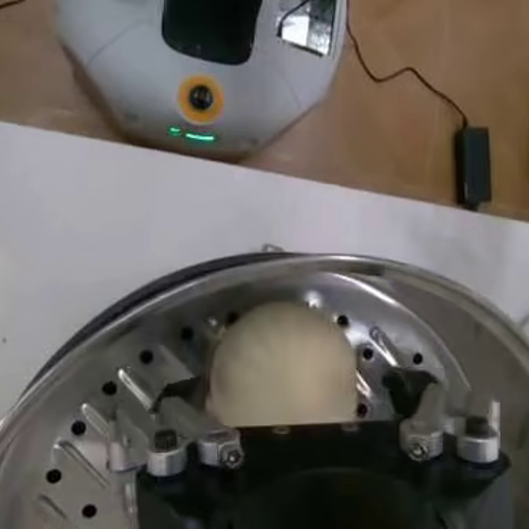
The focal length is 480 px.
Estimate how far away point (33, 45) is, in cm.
99.1
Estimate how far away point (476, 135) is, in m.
1.25
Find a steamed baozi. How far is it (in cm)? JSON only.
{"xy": [282, 364], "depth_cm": 20.6}
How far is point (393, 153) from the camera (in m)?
1.22
